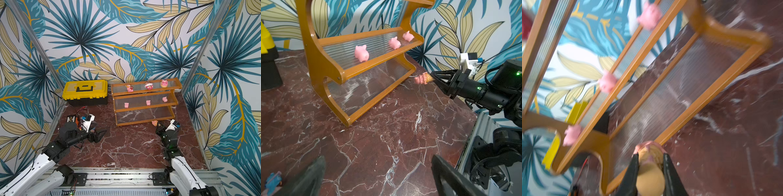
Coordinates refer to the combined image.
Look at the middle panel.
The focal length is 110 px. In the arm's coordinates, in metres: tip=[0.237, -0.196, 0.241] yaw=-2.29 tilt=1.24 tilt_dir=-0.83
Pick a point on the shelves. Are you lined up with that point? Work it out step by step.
Shelves: pixel (316, 58)
Spot straight below the gripper: (348, 189)
Gap right in the picture: about -0.132 m
Gap up in the picture: about 0.214 m
Picture right, in the arm's axes = (cos(yaw), sin(yaw)) = (cos(-2.29), sin(-2.29)) = (-0.659, -0.752)
Picture up, in the arm's axes = (-sin(yaw), cos(yaw)) = (0.752, -0.659)
Move = gap right * picture right + gap up * picture up = -0.132 * (-0.659, -0.752) + 0.214 * (0.752, -0.659) = (0.248, -0.042) m
Goal = tip + move = (0.237, -0.196) + (0.248, -0.042) = (0.485, -0.238) m
Length of the move = sqrt(0.248^2 + (-0.042)^2) = 0.252 m
Lined up (within 0.02 m)? 0.252 >= 0.02, so no
